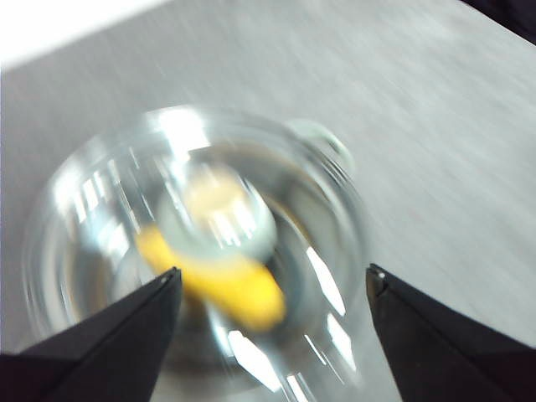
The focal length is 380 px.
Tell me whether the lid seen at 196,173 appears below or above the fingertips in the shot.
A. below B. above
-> B
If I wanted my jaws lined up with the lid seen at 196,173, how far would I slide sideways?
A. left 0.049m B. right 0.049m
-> A
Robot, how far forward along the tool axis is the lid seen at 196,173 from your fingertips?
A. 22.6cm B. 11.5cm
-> B
